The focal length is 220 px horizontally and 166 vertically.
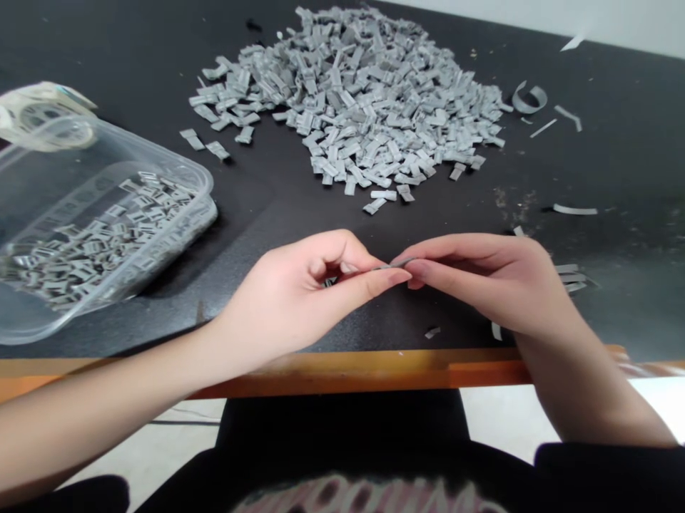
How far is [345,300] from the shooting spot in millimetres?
115

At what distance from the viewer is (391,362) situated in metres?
0.203

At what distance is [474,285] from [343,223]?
0.145 meters

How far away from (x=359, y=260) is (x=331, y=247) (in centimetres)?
2.0

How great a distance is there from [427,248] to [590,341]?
0.437 ft

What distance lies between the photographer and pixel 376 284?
0.120 m

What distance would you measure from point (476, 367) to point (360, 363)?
113 millimetres

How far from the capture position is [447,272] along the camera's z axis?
0.119 metres

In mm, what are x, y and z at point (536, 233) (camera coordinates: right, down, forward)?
(219, -35, 231)

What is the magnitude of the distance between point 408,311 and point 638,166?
1.298 ft

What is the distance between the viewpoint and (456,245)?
124 mm

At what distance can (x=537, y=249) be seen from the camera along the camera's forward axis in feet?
0.381

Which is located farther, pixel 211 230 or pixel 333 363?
pixel 211 230

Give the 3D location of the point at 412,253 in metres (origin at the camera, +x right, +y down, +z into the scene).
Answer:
(0.043, -0.003, 0.132)

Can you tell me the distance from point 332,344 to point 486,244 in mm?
171

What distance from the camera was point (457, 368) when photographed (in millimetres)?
203

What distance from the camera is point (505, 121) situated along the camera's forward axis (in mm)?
255

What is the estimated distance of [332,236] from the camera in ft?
0.402

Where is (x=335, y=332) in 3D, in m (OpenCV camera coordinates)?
(-0.006, 0.092, 0.209)
